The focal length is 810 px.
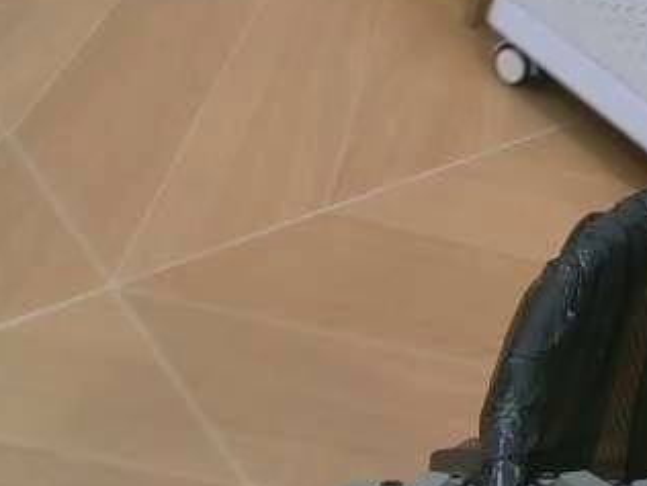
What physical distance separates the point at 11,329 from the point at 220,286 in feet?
0.492

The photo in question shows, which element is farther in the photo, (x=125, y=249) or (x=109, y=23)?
(x=109, y=23)

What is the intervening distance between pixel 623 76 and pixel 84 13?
0.563 metres

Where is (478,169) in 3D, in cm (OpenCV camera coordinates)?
(15.5, -7.4, 80.4)

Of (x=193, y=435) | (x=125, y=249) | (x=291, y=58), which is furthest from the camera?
(x=291, y=58)

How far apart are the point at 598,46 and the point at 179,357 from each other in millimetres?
510

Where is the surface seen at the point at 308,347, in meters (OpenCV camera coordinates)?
(-0.011, 0.081, 0.628)

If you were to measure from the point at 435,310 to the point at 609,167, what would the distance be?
30.5cm

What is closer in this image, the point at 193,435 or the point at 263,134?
the point at 193,435

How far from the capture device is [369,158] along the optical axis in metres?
0.795

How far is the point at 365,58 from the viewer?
3.006 ft

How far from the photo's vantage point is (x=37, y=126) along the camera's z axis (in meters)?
0.772

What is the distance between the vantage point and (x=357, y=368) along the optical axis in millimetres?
619

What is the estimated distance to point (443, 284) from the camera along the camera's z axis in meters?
0.688

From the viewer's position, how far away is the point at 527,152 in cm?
83.4

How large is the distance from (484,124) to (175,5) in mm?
367

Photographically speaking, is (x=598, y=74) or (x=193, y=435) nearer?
(x=193, y=435)

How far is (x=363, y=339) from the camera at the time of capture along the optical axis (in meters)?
0.638

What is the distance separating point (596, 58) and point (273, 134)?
335 mm

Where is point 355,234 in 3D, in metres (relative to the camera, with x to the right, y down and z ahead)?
(0.029, -0.007, 0.718)

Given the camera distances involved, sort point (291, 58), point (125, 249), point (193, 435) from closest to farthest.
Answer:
point (193, 435), point (125, 249), point (291, 58)

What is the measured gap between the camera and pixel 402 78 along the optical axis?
2.952 feet

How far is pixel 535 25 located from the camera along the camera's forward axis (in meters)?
0.852
